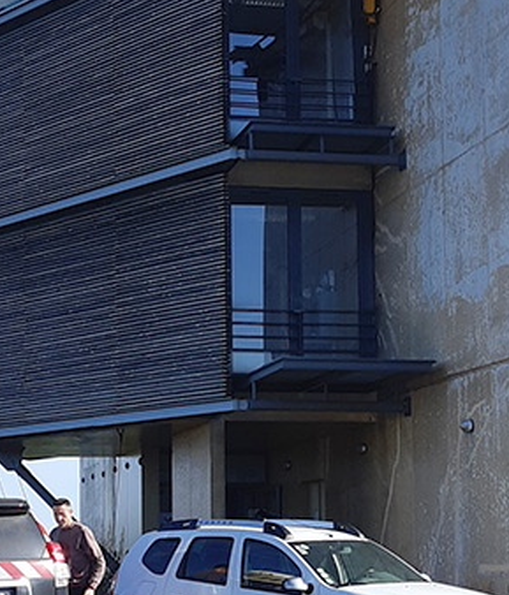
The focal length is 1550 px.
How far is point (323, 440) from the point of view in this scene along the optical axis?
26.9 metres

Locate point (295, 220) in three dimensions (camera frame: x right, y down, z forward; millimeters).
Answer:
(636, -1206, 24486)

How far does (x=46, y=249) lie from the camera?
26.8 m

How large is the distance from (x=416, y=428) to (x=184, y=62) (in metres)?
6.73

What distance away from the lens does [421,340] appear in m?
23.1

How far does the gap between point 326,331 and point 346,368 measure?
2525mm

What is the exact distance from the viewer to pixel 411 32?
23.8 metres

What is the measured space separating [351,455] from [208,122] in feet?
20.0

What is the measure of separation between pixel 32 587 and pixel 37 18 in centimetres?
1548

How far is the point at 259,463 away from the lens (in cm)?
3046

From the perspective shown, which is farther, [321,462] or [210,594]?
[321,462]

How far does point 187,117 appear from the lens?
2417cm

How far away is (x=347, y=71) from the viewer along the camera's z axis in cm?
2543

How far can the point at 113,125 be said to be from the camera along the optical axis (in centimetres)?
2536

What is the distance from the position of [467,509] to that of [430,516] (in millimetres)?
1266

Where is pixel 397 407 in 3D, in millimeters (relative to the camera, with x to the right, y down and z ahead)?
(2139, 1649, 23611)

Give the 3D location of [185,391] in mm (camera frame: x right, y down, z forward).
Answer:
(-1053, 1440, 23865)

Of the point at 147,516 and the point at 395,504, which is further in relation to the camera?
the point at 147,516

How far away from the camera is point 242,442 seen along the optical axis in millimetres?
29148

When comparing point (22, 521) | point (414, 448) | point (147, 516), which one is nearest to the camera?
point (22, 521)

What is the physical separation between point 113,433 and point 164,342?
3777 mm

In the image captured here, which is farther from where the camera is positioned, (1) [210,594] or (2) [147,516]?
(2) [147,516]

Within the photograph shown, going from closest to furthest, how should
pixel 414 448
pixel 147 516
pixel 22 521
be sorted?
pixel 22 521
pixel 414 448
pixel 147 516
